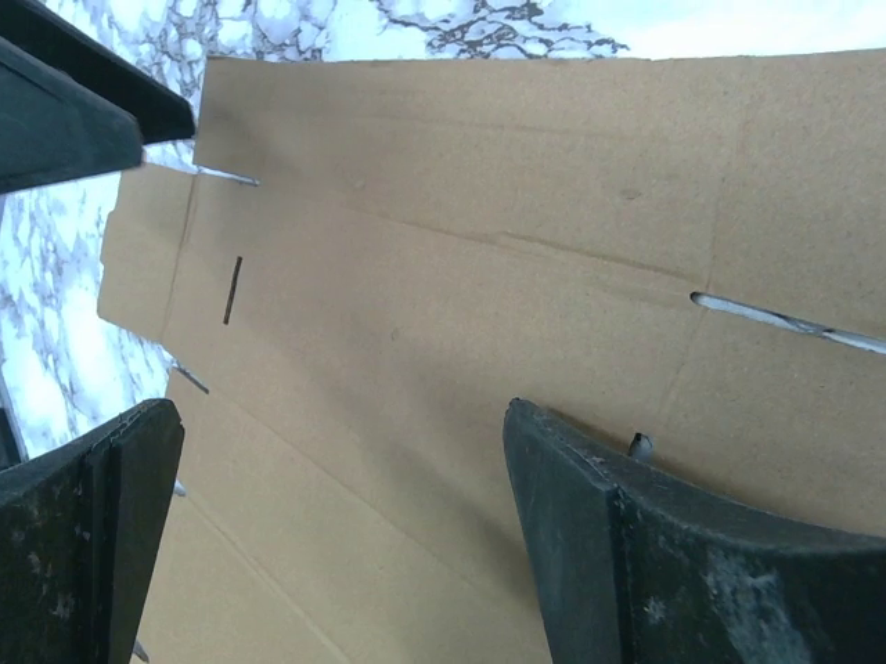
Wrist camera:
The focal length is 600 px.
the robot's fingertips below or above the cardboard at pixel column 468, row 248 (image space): below
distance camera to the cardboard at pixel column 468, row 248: 170 millimeters
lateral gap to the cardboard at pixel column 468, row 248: right by 36 millimeters
